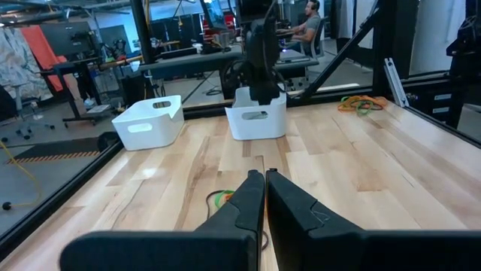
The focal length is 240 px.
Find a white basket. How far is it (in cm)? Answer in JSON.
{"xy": [147, 125], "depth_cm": 56.9}
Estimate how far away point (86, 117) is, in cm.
346.9
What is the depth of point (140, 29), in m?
1.013
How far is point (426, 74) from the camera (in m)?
0.782
